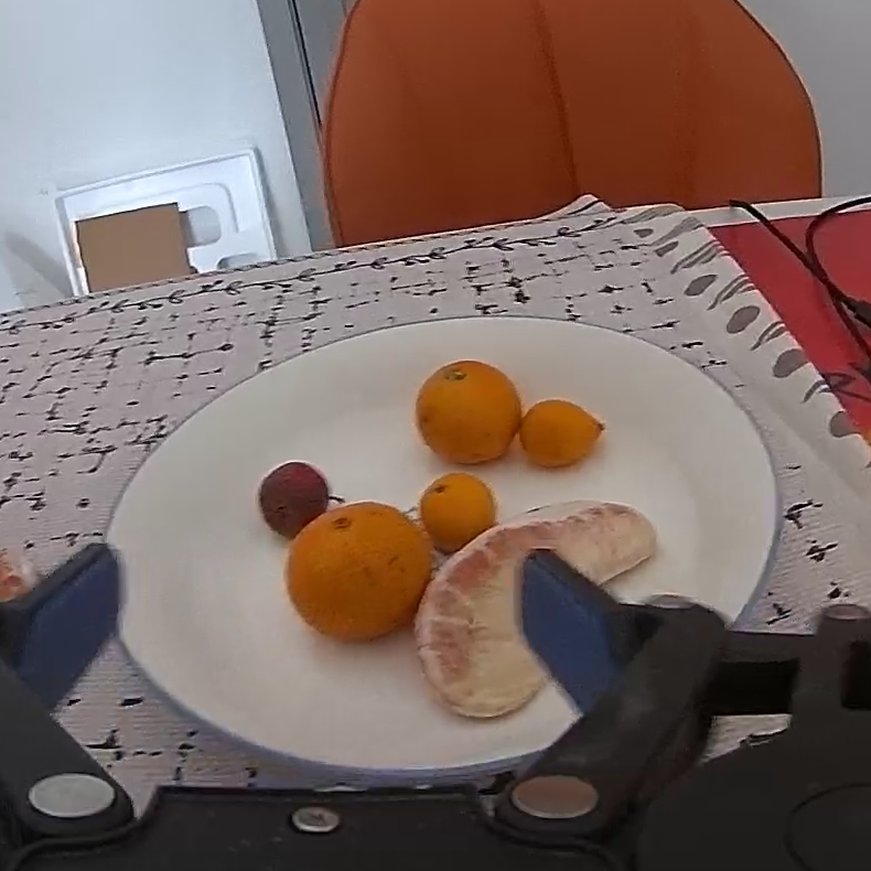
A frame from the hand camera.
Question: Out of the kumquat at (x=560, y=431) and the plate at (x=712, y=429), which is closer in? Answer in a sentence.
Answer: Looking at the kumquat at (x=560, y=431) and the plate at (x=712, y=429), the camera sits closer to the plate.

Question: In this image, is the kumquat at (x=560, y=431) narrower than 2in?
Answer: yes

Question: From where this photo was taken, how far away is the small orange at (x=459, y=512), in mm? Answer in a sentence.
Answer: The distance between the lens and the small orange at (x=459, y=512) is 249mm.

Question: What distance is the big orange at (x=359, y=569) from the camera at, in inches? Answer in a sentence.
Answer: The big orange at (x=359, y=569) sits 8.6in from the camera.

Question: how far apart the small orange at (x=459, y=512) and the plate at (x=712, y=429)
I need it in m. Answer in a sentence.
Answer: The segment joining the small orange at (x=459, y=512) and the plate at (x=712, y=429) has a length of 0.086m.

